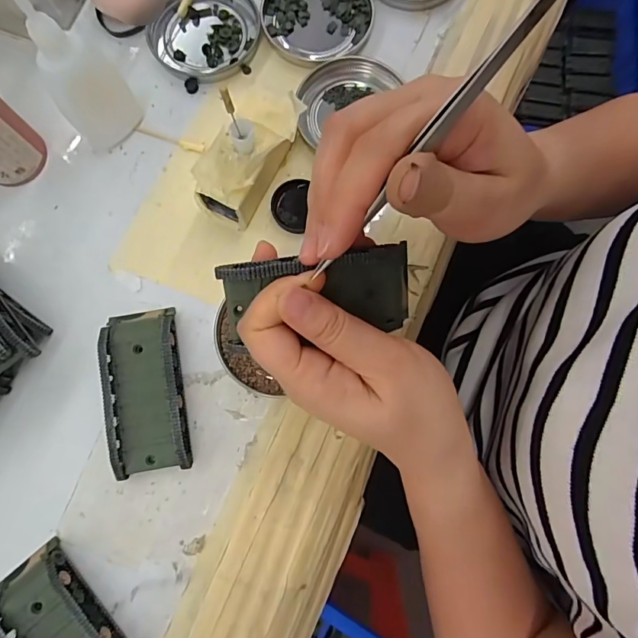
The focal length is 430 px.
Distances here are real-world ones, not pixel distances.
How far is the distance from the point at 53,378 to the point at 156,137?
0.176 metres

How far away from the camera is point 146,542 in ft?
0.824

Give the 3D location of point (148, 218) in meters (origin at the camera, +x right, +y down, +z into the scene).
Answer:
(-0.116, -0.068, 0.289)

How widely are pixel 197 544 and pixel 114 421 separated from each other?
0.286ft

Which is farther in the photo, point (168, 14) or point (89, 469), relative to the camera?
point (168, 14)

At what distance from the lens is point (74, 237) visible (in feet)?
0.936

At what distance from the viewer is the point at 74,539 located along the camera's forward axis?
25.1cm

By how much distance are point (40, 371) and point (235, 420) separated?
128 mm

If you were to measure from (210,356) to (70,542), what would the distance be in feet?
0.445

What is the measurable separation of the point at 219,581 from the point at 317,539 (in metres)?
0.061

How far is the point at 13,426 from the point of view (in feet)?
0.866

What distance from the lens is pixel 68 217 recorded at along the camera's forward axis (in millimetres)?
287

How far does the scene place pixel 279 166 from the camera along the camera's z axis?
0.294 metres

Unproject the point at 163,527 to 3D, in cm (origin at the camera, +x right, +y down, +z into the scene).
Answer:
(-9.3, 12.4, 25.4)

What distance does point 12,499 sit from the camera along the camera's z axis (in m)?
0.257

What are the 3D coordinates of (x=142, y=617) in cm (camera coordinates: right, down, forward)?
(-10.3, 17.2, 24.6)

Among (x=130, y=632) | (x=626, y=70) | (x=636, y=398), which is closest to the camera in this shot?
(x=636, y=398)

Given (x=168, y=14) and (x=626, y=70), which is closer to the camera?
(x=168, y=14)

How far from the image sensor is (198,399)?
0.879 ft

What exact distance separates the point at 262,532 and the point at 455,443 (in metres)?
0.124

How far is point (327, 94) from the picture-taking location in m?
0.307

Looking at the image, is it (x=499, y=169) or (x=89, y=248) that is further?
(x=89, y=248)

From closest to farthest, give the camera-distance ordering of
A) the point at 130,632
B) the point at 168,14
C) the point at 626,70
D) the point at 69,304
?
the point at 130,632
the point at 69,304
the point at 168,14
the point at 626,70
